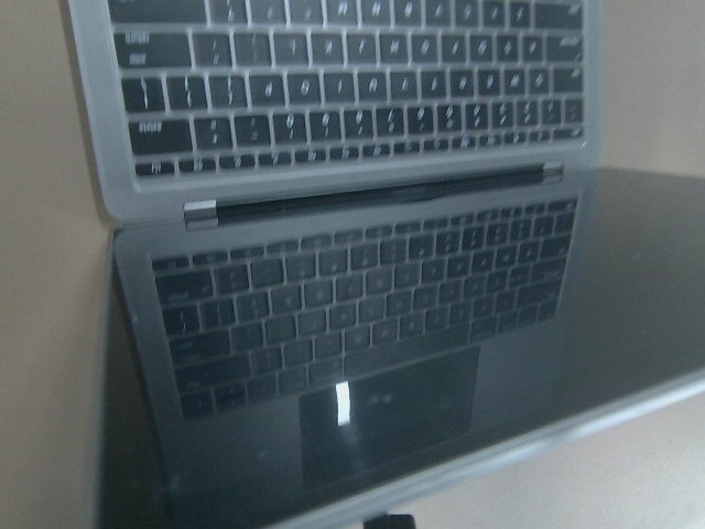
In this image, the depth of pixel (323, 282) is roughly 188 mm.
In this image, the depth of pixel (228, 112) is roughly 246 mm.
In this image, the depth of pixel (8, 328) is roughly 231 mm.
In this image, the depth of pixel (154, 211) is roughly 240 mm.
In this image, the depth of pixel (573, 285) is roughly 184 mm.
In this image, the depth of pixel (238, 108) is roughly 247 mm.
